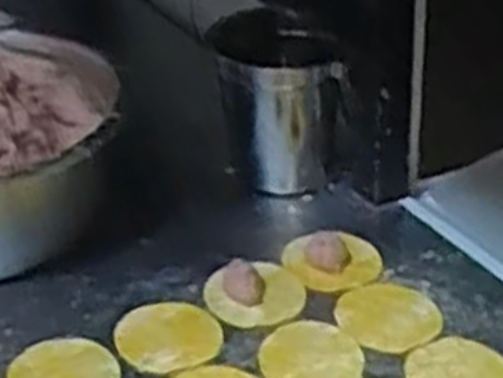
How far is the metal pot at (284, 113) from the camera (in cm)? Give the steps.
Edges: (274, 7), (274, 196)
True size ≈ 17.1 cm
Size in the image = 196 − 7 = 189 px
Focal length ≈ 1070 px
Distance = focal length × true size ÷ size in the image = 1070 × 17.1 ÷ 189 = 96.8 cm
